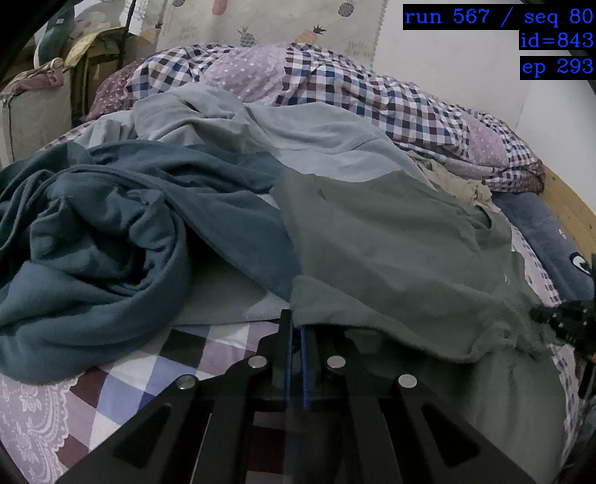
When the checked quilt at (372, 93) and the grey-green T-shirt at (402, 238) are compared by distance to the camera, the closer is the grey-green T-shirt.
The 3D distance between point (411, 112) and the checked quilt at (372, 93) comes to 5.1 inches.
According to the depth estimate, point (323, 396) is 2.5 inches from the camera.
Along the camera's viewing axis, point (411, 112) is 19.9 inches out.
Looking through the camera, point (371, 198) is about 10.3 inches away.
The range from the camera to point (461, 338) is 5.4 inches.
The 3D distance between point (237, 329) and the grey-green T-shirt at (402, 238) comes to 7.1 inches.
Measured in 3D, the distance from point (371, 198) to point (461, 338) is 7.4 inches.
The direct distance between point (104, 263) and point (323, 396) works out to 4.8 inches.
